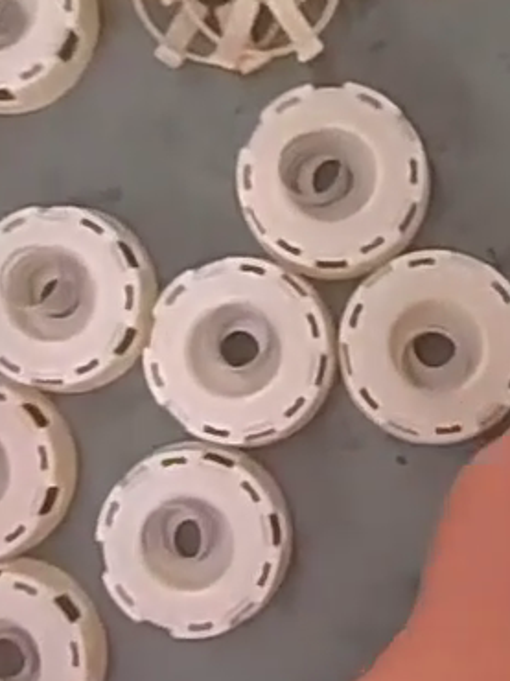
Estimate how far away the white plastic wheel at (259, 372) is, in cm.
38.2
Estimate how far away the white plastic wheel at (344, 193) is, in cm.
38.1
